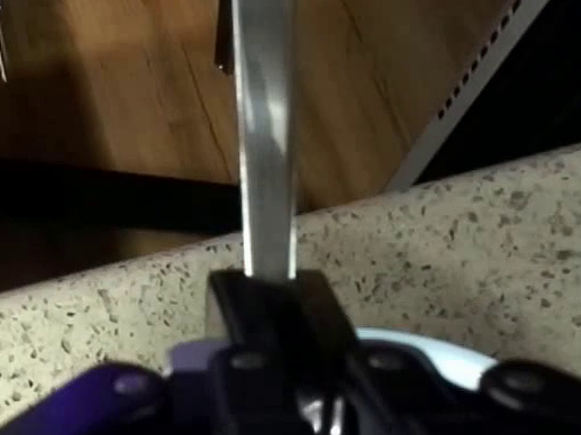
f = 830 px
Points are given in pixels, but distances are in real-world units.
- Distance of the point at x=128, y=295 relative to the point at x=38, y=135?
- 97 centimetres
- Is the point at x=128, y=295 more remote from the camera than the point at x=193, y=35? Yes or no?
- No
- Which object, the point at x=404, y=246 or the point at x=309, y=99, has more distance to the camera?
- The point at x=309, y=99
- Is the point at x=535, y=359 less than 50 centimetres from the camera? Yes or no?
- Yes
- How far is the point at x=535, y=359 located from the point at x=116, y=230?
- 94 centimetres
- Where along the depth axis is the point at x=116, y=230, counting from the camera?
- 120 centimetres
